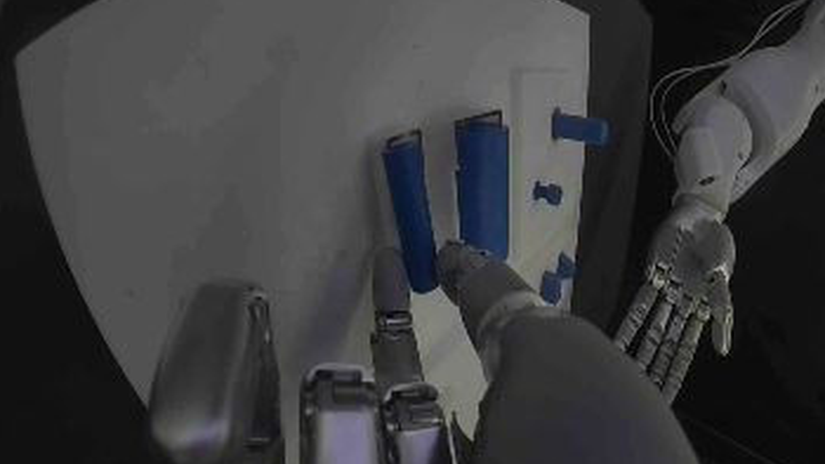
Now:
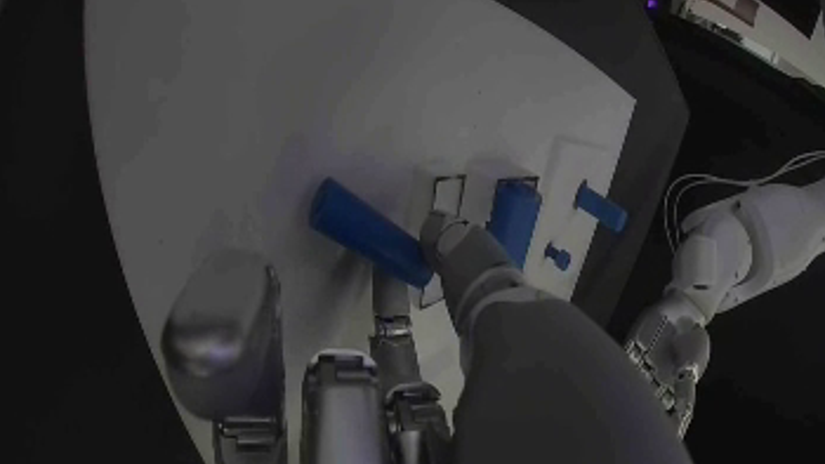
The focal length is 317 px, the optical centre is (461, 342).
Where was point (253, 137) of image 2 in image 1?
[201, 164]
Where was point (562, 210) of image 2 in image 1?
[541, 144]
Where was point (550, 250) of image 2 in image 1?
[539, 190]
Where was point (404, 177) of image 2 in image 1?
[362, 155]
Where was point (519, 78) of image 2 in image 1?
[458, 23]
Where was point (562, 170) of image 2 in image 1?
[528, 102]
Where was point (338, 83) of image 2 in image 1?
[271, 86]
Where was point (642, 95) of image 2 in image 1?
[596, 8]
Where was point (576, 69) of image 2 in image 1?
out of view
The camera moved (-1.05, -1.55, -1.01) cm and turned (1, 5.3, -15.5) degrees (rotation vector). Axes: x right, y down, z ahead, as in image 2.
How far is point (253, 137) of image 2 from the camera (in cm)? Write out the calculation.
In image 1: (201, 164)
Lens distortion: too large to triangulate
Depth by eye: about 8.2 cm
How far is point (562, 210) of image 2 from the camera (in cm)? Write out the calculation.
In image 1: (541, 144)
Lens distortion: too large to triangulate
Depth by eye: about 24.6 cm
